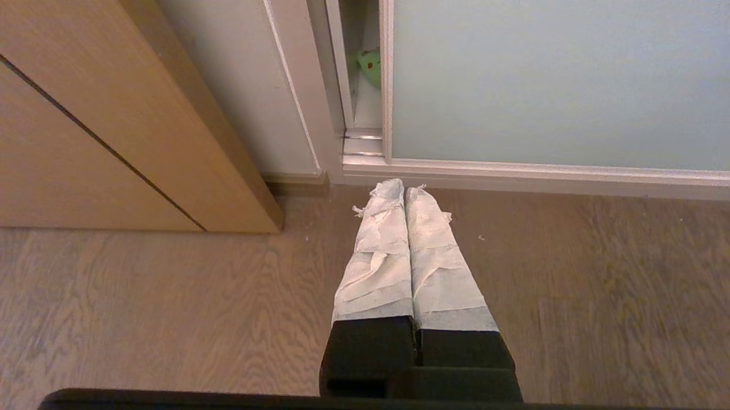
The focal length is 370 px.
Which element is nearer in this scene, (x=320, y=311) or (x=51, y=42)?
(x=51, y=42)

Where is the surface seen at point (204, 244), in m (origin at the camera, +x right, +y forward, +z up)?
(-0.336, 0.772, -0.070)

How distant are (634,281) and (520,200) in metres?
0.26

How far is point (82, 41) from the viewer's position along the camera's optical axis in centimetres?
33.8

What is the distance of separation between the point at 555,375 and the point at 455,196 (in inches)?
14.98

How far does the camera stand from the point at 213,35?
0.47 meters

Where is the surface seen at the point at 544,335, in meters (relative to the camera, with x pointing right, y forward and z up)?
(0.326, 0.672, -0.228)

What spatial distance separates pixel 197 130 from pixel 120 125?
3.72 inches

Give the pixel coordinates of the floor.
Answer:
[170,295]

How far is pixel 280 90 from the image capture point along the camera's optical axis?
0.55 m

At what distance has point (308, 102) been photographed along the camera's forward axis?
0.58 meters

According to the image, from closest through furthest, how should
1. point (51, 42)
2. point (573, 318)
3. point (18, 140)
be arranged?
point (51, 42), point (18, 140), point (573, 318)

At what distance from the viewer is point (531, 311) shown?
0.69 metres

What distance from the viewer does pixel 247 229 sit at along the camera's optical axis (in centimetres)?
74.3

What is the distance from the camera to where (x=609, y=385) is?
0.63m

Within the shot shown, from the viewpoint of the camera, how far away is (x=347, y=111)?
30.43 inches

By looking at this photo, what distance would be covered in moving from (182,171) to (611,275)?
78.6 centimetres
